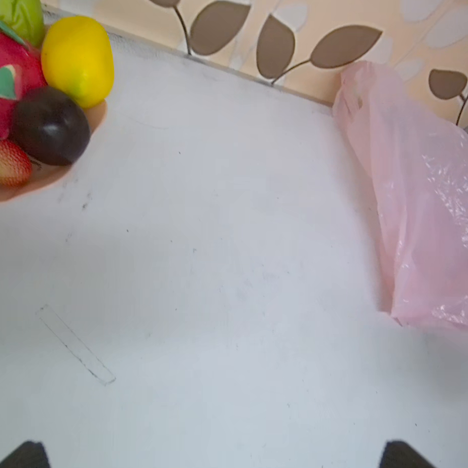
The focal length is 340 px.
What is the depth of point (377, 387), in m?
0.428
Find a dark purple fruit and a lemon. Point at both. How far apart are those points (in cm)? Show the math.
Dark purple fruit: pixel (50, 125), depth ≈ 27.8 cm
Lemon: pixel (77, 51), depth ≈ 29.0 cm
Difference across the image ≈ 6.6 cm
Depth difference = 29.0 − 27.8 = 1.2 cm
Distance = √(difference across the image² + depth difference²) = √(6.6² + 1.2²) = 6.7 cm
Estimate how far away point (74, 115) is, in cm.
28.7
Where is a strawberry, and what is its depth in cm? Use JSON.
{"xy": [2, 161], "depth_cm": 28.3}
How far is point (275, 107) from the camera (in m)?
0.570
